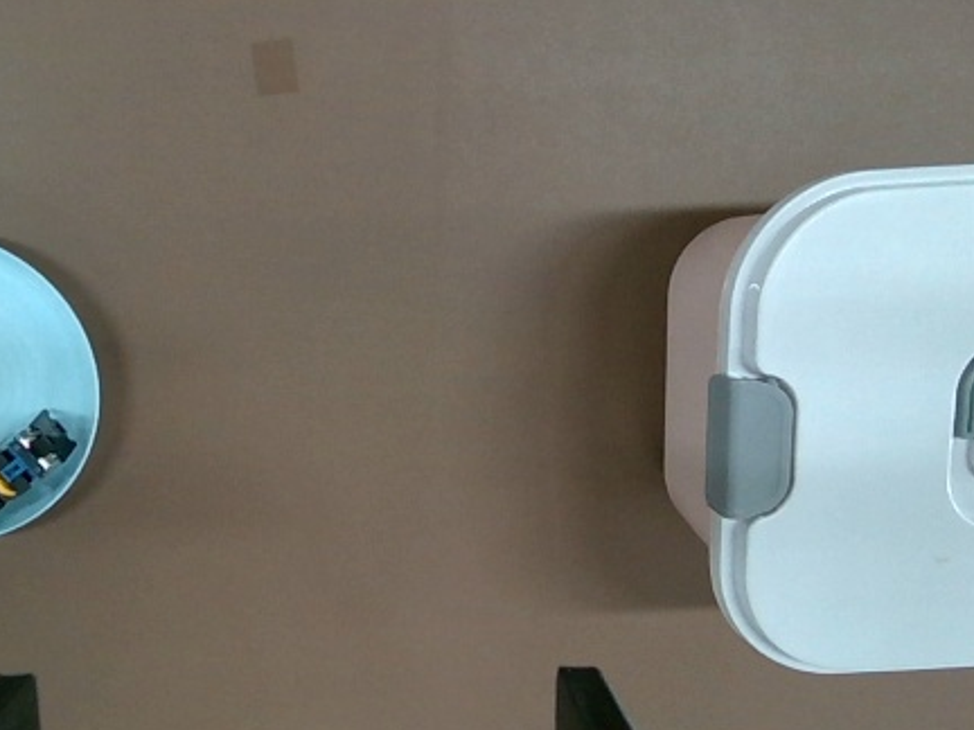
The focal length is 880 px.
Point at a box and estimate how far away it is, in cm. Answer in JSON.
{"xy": [893, 413], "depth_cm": 38.6}
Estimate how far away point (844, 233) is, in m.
0.370
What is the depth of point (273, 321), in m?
0.521
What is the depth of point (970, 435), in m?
0.391
